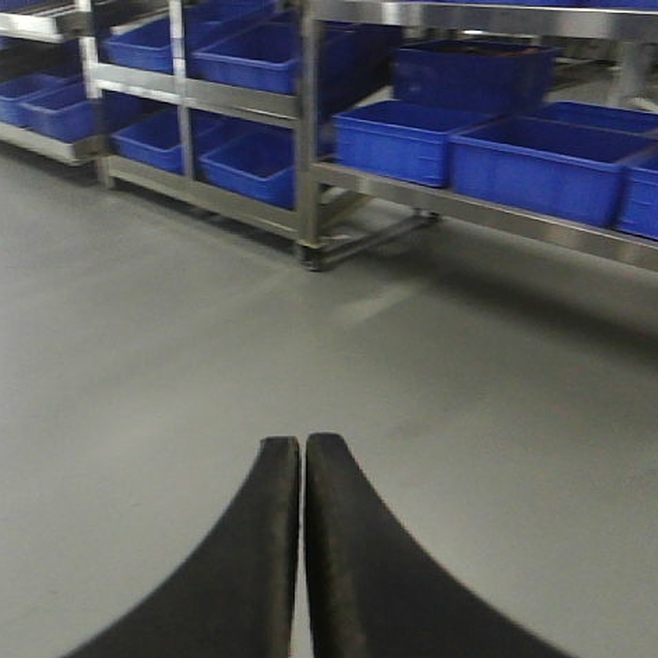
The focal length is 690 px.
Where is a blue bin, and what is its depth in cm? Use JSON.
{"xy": [555, 168], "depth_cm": 179.1}
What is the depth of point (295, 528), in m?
0.09
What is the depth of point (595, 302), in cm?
223.2
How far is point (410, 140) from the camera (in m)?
2.11
